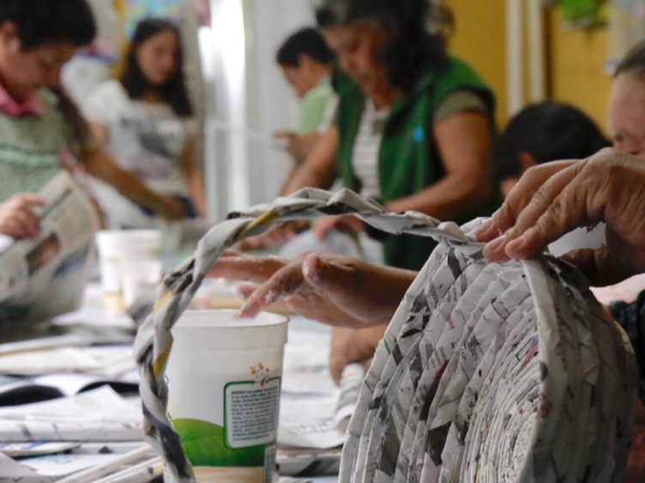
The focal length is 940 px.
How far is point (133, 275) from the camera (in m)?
1.813
